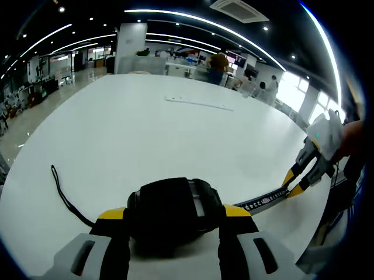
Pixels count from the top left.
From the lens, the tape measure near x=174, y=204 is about 74 mm away.
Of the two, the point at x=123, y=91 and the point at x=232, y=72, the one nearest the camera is the point at x=123, y=91.
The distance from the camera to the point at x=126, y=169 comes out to 184 mm.
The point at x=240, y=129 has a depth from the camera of 374 mm.
